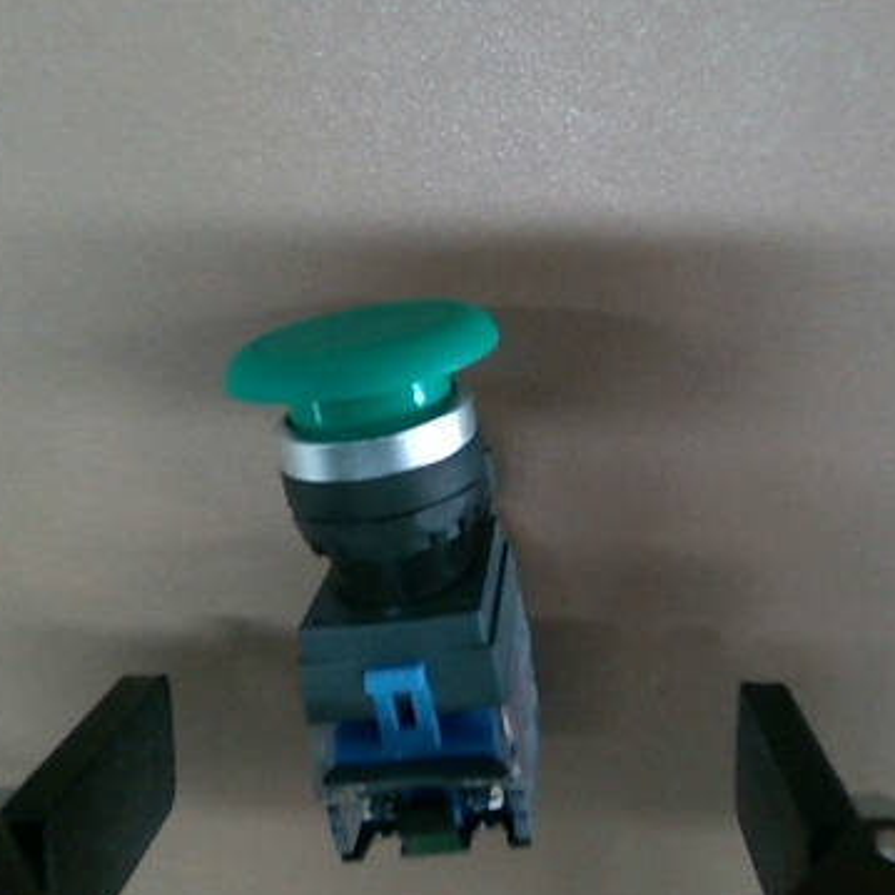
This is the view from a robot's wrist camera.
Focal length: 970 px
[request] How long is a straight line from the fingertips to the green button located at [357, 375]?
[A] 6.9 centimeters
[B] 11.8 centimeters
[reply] [A] 6.9 centimeters
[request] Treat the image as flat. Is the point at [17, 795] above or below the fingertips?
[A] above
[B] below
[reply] [B] below
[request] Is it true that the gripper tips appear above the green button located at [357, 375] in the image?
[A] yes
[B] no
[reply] [B] no
